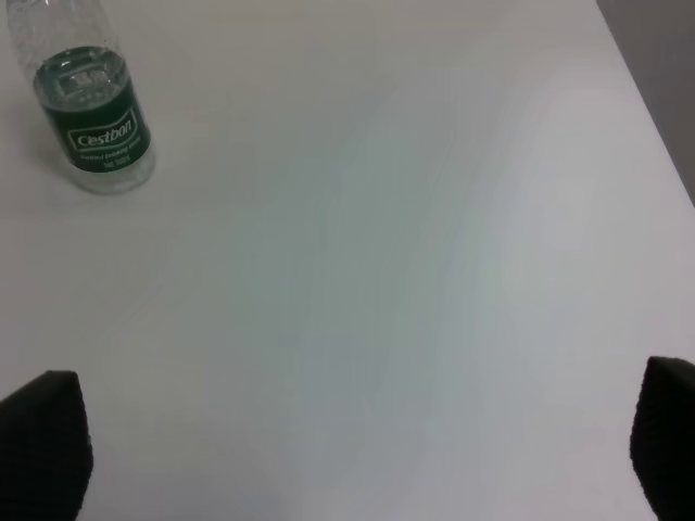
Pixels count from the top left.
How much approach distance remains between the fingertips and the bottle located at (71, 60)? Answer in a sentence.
The forward distance from the fingertips along the approach axis to the bottle located at (71, 60) is 25.3 cm.

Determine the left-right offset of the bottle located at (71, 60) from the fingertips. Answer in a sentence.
To line the gripper up with the bottle located at (71, 60), it needs to move 14.3 cm to the left.

